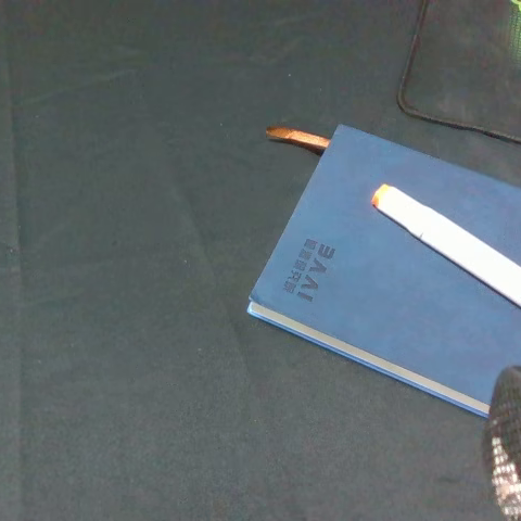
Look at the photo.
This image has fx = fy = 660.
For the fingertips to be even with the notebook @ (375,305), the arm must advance 23.3 centimetres.
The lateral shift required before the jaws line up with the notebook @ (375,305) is 10.6 centimetres right.
